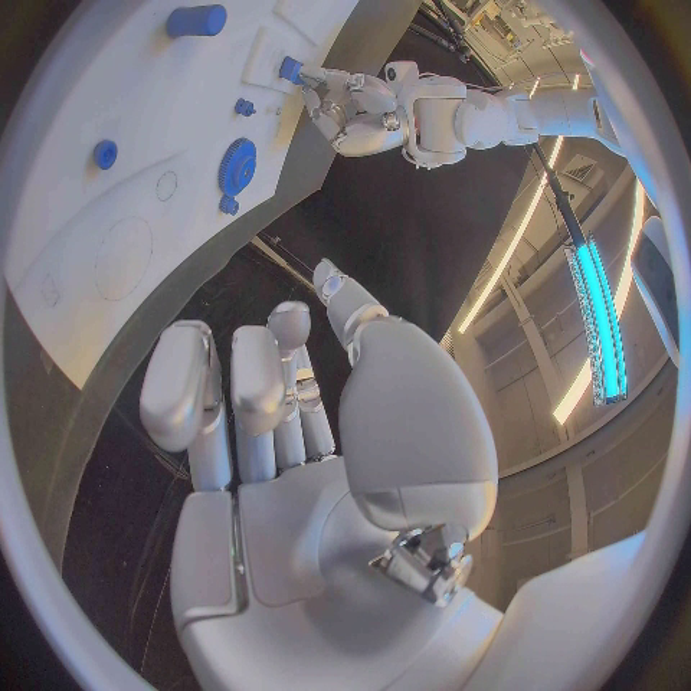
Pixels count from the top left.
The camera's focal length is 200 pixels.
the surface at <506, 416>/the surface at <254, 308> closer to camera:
surface at <254, 308>
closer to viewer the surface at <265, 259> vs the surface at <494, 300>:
surface at <265, 259>
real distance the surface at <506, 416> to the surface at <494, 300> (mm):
1246
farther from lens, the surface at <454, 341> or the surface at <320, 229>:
surface at <454, 341>
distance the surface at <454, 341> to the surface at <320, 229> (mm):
1798
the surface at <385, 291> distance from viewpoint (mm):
1174
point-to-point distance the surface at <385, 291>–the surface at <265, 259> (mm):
723
